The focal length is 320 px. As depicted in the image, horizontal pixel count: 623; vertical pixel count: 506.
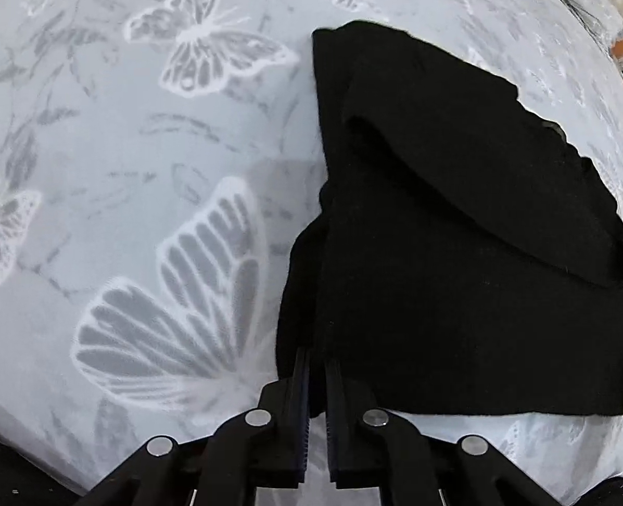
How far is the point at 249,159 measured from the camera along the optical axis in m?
0.168

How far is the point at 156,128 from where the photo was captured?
0.513 feet

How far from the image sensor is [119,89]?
0.506 feet

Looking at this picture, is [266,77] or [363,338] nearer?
[363,338]

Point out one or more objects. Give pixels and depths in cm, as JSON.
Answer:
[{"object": "white bedspread", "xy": [109, 195], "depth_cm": 14.2}, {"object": "black garment", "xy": [463, 257], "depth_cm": 17.1}]

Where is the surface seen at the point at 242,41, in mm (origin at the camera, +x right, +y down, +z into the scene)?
(-48, -147, 184)

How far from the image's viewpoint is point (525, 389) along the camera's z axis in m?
0.168

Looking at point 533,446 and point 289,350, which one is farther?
point 533,446

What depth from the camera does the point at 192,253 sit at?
0.149 m

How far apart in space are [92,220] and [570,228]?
1.065 feet

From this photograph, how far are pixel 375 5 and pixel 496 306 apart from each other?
0.283 metres

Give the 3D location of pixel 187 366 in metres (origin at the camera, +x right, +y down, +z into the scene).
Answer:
(-0.059, 0.053, 0.137)

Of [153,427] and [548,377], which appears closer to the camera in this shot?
[153,427]

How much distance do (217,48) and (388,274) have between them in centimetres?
18.0

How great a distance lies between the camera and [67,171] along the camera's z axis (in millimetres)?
137

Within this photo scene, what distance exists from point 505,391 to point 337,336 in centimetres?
12.6

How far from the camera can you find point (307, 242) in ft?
0.503

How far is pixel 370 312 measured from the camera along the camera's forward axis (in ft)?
0.480
